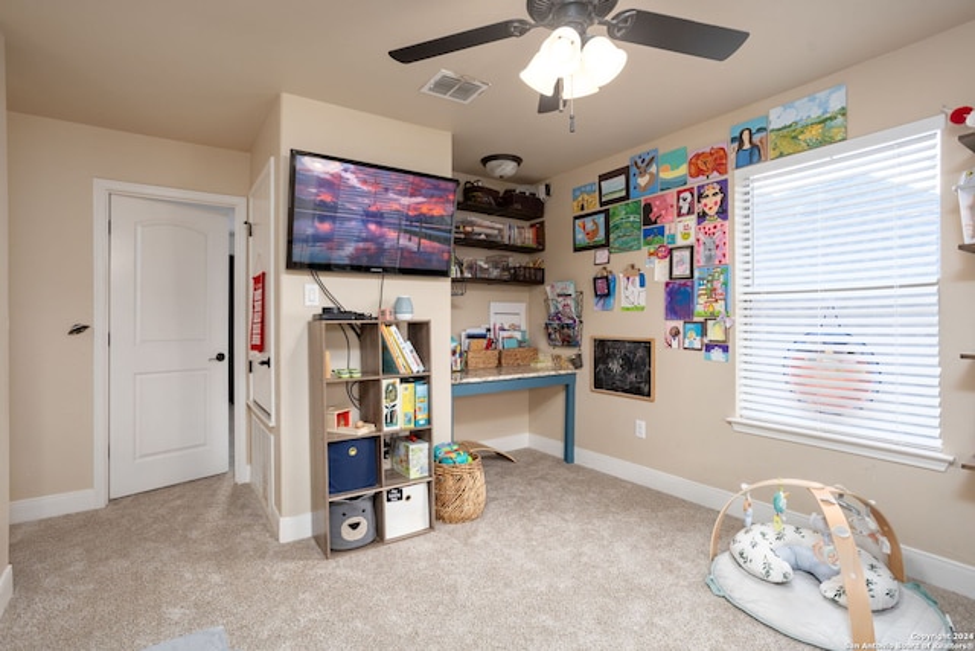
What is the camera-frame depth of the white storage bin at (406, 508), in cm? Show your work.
Opposite edges: (407, 485), (406, 536)
True size parallel to the image plane ≈ 26.5 cm
Apparent size = sqrt((407 - 406)^2 + (536 - 485)^2) = 51 px
Focal length ≈ 480 px
Distance = focal length * true size / apparent size = 480 * 26.5 / 51 = 249.4 cm
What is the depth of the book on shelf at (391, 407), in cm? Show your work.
Opposite edges: (391, 378), (391, 430)
True size parallel to the image plane ≈ 26.4 cm
Apparent size = 430 - 378 = 52 px
Distance = focal length * true size / apparent size = 480 * 26.4 / 52 = 243.7 cm
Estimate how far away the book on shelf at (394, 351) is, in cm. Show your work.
Opposite edges: (386, 325), (406, 374)
True size parallel to the image plane ≈ 27.9 cm
Apparent size = sqrt((406 - 386)^2 + (374 - 325)^2) = 53 px
Distance = focal length * true size / apparent size = 480 * 27.9 / 53 = 252.7 cm
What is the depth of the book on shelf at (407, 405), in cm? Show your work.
Opposite edges: (407, 381), (407, 428)
True size parallel to the image plane ≈ 24.9 cm
Apparent size = 428 - 381 = 47 px
Distance = focal length * true size / apparent size = 480 * 24.9 / 47 = 254.3 cm
